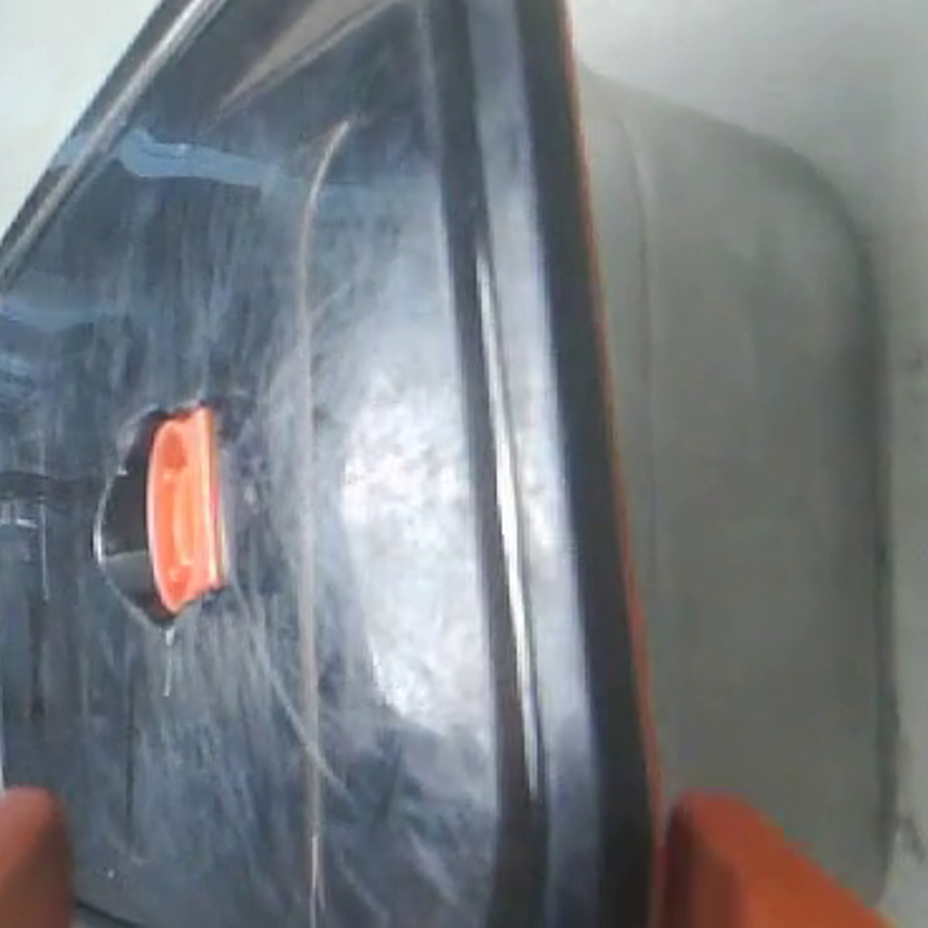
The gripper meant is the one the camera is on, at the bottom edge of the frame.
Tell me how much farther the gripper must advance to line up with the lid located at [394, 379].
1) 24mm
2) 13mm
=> 1
